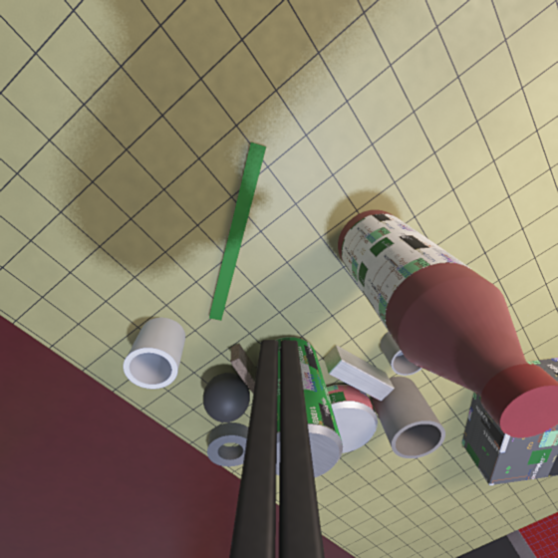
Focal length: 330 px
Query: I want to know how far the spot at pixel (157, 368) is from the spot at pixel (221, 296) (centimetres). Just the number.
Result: 10
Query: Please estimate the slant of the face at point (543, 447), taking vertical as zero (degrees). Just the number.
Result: 90
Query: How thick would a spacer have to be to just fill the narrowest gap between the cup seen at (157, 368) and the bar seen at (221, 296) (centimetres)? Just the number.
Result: 3
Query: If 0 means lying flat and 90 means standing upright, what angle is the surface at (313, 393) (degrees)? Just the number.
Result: 90
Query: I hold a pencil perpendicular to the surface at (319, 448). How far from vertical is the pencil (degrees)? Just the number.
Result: 0
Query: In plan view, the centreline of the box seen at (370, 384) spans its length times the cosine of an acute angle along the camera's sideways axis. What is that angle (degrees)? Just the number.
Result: 35
